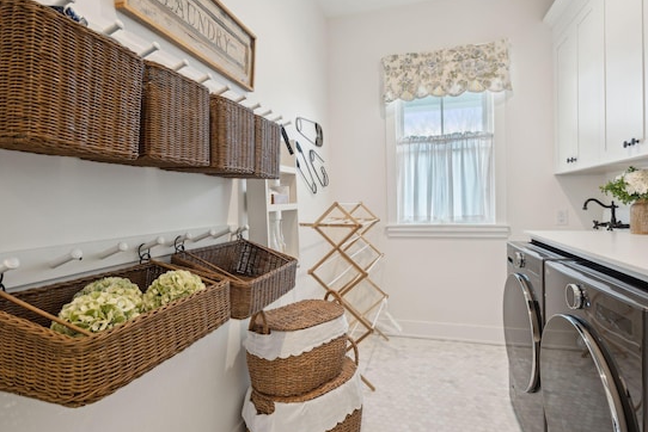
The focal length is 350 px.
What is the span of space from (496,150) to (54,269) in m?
2.83

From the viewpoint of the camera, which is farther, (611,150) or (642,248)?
(611,150)

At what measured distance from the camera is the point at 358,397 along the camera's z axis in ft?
5.48

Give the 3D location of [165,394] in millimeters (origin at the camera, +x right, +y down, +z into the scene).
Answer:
(-524, 588, 1173)

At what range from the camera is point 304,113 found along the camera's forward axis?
8.32ft

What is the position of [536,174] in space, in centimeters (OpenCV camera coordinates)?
(162, -32, 266)

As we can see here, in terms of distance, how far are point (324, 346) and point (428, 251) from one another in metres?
1.65

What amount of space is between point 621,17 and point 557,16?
3.00 feet

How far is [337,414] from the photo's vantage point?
1545mm

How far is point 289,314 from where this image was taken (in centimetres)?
166

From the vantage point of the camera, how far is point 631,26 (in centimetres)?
156

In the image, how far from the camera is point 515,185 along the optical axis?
271 cm

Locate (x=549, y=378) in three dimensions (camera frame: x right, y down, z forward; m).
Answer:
(0.78, 0.56, 1.23)

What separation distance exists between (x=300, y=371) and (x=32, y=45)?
135 cm

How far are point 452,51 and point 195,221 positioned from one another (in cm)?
243

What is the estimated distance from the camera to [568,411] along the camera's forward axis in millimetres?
1096

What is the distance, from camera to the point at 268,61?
198cm

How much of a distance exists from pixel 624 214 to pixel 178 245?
2748 millimetres

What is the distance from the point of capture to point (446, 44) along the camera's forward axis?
2.78m

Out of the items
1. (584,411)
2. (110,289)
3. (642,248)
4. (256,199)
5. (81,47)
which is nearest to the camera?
(81,47)

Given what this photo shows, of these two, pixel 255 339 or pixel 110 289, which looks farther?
pixel 255 339

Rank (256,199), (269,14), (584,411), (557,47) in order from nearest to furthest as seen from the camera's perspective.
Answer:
(584,411) < (256,199) < (269,14) < (557,47)
